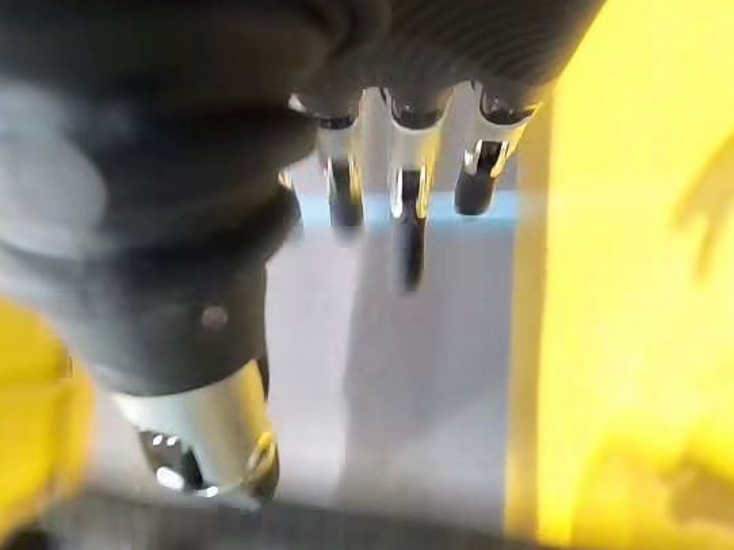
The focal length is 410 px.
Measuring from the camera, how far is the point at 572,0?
0.206 feet

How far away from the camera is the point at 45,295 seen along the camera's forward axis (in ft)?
0.194

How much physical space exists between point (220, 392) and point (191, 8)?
68mm

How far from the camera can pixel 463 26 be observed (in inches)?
2.58

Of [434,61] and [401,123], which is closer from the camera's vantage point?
[434,61]

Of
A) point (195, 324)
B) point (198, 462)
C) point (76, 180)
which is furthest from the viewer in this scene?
point (198, 462)

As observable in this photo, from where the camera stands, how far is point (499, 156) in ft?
0.479

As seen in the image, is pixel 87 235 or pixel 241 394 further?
pixel 241 394

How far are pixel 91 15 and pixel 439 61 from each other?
5.3 cm

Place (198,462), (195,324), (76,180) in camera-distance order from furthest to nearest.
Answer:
(198,462) → (195,324) → (76,180)

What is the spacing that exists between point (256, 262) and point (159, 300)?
1.6cm

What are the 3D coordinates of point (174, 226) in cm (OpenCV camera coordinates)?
(-2.6, -0.7, 5.7)

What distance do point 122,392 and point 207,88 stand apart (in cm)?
6.1

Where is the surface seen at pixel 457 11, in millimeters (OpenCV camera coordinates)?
(14, -40, 63)

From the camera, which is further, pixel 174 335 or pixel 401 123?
pixel 401 123

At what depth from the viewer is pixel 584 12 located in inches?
2.60

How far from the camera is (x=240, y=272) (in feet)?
0.219

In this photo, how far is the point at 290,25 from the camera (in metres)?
0.050

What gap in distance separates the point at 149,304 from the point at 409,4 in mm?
59

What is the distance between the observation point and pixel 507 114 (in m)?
0.125

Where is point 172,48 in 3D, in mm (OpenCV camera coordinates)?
(-20, -23, 43)

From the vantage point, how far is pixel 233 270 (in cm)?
6.6

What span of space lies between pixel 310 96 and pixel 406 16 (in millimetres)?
25
